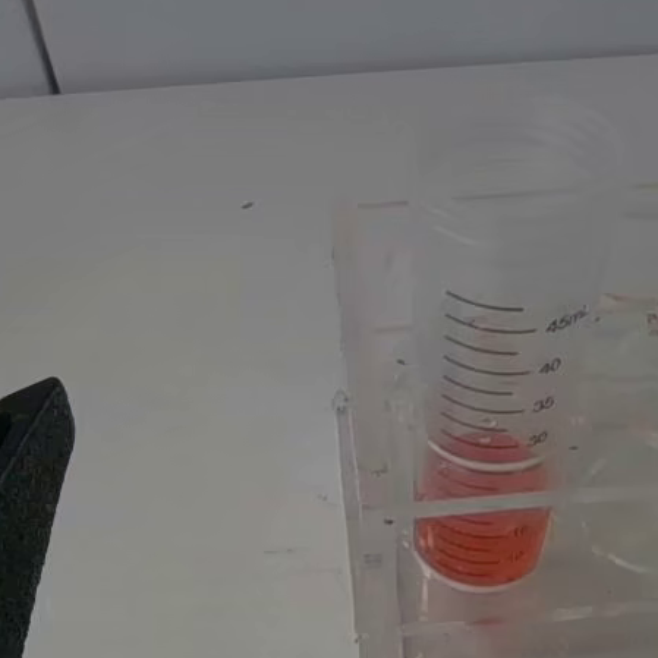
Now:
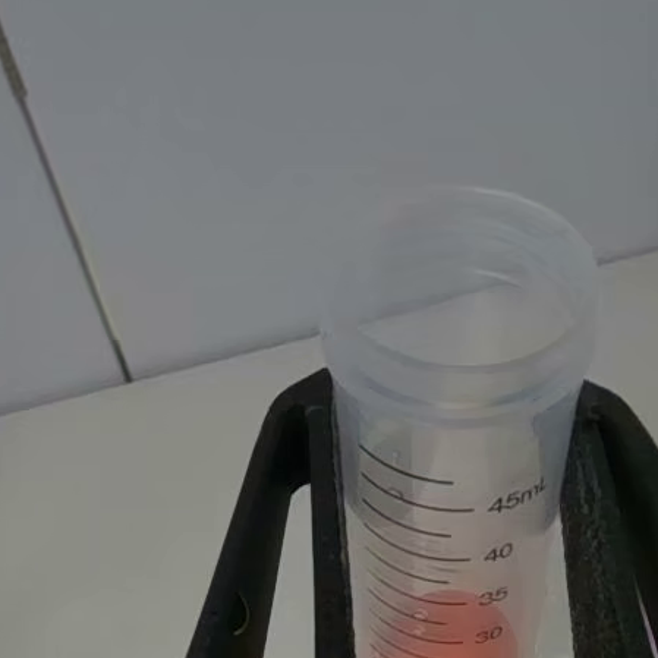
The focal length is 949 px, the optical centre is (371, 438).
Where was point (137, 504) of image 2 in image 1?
[8, 223]
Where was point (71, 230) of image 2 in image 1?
out of view
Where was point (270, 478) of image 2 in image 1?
on the gripper
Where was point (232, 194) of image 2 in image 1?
out of view
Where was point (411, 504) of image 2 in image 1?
moved
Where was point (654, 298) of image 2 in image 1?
out of view
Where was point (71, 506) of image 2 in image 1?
out of view
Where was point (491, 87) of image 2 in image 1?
out of view
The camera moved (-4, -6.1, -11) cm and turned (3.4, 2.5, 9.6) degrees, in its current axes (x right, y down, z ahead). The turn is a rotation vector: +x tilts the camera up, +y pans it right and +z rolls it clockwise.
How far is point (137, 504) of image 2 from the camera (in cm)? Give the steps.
Match in image 1: (8, 223)
Lens distortion: small
Corrected for the turn = (8, 223) rotated by (-3.4, -2.5, -9.6) degrees = (-63, 345)
Disparity in x = -63 − 137 = -200 px
Pixels from centre = -63 − 371 = -434 px
Depth = (focal length × move right − pixels from centre × move ahead) ÷ disparity = (949 × (-4) − (-434) × (-11)) ÷ (-200) = (-3796 − 4774) ÷ (-200) = -8570 ÷ (-200) = 42.9 cm
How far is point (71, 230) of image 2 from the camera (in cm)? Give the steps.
Match in image 1: out of view, so can't triangulate
Depth ≈ 41.3 cm
